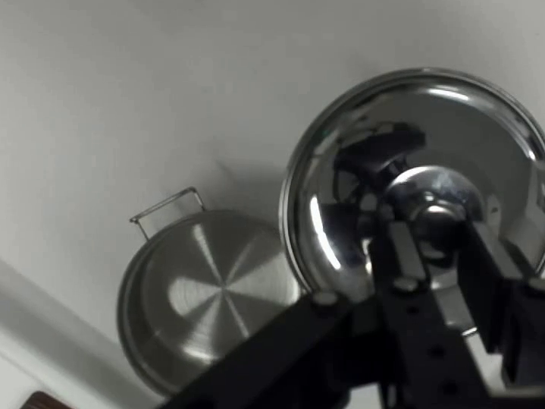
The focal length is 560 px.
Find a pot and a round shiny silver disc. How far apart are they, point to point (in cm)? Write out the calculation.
Pot: at (205, 297), depth: about 30.0 cm
Round shiny silver disc: at (455, 130), depth: about 19.0 cm
Difference across the image: about 13.5 cm
Depth difference = 30.0 - 19.0 = 11.0 cm
Straight-line distance = sqrt(difference across the image^2 + depth difference^2) = sqrt(13.5^2 + 11.0^2) = 17.4 cm
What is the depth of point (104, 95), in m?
0.279
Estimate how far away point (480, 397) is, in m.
0.089
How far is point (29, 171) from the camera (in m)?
0.278
